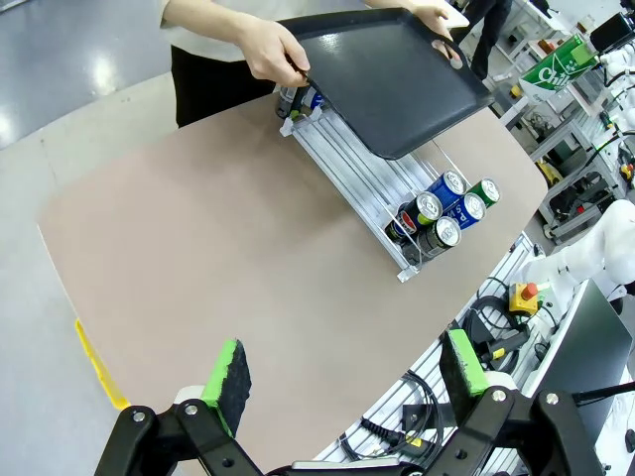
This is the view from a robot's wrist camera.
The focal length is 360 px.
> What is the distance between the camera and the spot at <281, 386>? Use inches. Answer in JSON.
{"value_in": 20.2}
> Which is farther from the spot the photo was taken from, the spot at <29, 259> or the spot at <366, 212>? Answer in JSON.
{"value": "spot at <29, 259>"}
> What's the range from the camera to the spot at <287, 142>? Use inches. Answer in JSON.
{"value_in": 26.9}
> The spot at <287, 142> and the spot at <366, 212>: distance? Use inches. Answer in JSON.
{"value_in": 8.1}
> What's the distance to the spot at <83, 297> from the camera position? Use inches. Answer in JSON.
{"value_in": 18.2}
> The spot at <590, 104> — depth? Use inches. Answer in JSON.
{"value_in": 64.1}
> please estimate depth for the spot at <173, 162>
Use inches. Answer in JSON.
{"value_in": 23.3}
